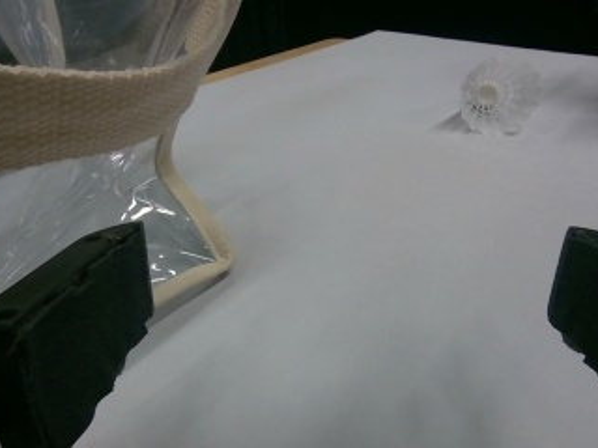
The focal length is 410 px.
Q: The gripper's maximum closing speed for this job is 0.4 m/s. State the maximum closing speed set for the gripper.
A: The gripper's maximum closing speed is 0.4 m/s.
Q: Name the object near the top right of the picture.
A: a white shuttlecock
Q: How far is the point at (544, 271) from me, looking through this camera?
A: 20.8cm.
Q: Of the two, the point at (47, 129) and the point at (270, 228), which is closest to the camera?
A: The point at (47, 129).
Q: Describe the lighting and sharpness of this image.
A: dim lighting, slightly soft and grainy
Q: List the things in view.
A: clear bag with beige trim, shuttlecock, white tabletop, dark gripper fingers
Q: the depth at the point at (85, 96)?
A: 8.3cm.
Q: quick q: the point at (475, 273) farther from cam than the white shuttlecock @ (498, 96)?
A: Nope.
